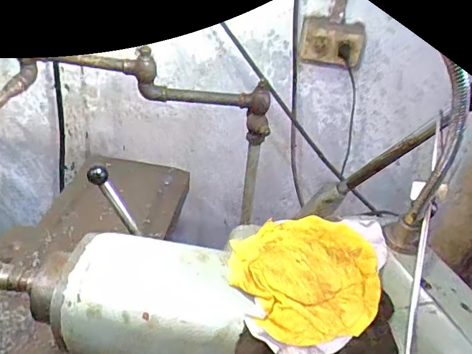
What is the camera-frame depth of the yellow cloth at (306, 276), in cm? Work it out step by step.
Edge pixels: (227, 280), (380, 280)
Actual size parallel to the image plane ≈ 15.4 cm
Size in pixels = 380 - 227 = 153 px
Focal length ≈ 430 px
Depth = focal length * actual size / size in pixels = 430 * 15.4 / 153 = 43.3 cm
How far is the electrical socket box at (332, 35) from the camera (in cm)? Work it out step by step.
Edge pixels: (300, 37), (365, 46)
Actual size parallel to the image plane ≈ 13.1 cm
Size in pixels = sqrt((365 - 300)^2 + (46 - 37)^2) = 66 px
Depth = focal length * actual size / size in pixels = 430 * 13.1 / 66 = 85.3 cm
